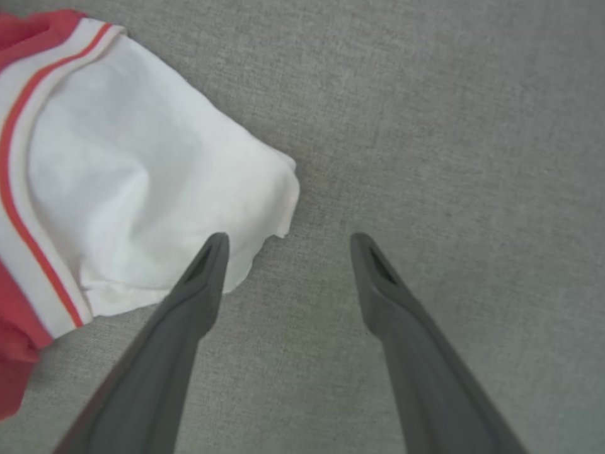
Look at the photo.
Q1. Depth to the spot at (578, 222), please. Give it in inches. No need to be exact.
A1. About 6 in

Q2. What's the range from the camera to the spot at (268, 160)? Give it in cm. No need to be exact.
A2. About 12 cm

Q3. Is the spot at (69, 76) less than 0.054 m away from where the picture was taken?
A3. Nope

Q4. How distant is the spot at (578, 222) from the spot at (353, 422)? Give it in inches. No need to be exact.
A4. About 6 in

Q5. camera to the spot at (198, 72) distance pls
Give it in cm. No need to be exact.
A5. About 13 cm

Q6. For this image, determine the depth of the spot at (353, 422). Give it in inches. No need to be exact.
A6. About 6 in

